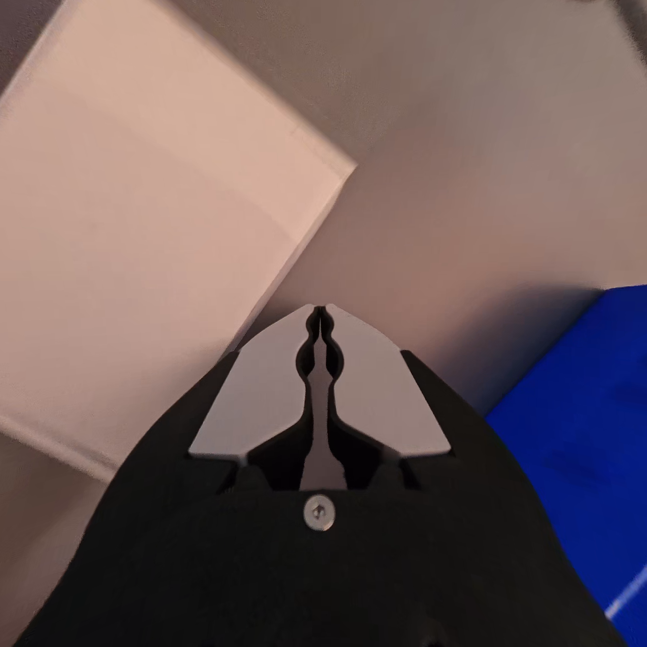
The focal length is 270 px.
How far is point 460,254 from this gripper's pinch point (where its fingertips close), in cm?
10.5

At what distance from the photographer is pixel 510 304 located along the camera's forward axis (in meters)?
0.188

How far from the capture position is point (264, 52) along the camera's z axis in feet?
0.484

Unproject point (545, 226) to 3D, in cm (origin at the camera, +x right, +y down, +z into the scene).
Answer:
(15.1, -6.6, 18.5)

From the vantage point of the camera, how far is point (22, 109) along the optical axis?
90 mm

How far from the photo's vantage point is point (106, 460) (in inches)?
4.19

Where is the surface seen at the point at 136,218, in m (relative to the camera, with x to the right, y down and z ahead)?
(-0.068, -0.039, 0.099)

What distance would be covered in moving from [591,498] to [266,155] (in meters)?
0.193

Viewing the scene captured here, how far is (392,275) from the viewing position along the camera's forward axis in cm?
17.3

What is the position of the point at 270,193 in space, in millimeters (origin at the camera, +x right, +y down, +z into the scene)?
(-21, -51, 106)

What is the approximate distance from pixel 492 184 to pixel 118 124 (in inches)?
7.87

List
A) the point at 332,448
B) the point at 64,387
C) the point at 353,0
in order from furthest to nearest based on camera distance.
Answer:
1. the point at 353,0
2. the point at 64,387
3. the point at 332,448

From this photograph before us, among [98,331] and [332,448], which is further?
[98,331]

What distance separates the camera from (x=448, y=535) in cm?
4.7

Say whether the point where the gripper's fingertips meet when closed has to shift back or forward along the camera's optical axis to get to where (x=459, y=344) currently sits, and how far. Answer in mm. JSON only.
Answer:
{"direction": "forward", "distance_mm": 40}

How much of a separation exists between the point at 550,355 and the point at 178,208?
23.9 centimetres

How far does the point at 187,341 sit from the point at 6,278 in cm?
6.3

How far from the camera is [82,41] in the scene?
0.090 metres

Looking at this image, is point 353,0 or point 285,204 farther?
point 353,0

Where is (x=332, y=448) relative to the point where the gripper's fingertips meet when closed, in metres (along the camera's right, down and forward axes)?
(0.004, 0.042, -0.068)

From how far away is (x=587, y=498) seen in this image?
115 mm

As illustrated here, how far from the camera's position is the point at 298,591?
41 millimetres

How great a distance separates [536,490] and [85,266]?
218mm

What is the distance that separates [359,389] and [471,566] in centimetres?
4.4

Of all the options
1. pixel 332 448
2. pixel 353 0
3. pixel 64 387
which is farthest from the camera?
pixel 353 0

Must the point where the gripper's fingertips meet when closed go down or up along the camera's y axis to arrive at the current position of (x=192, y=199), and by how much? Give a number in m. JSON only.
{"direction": "up", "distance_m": 0.040}
